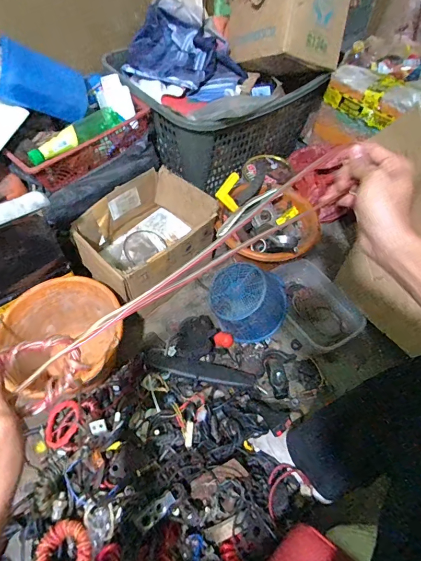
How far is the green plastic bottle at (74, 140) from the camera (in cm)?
82.0
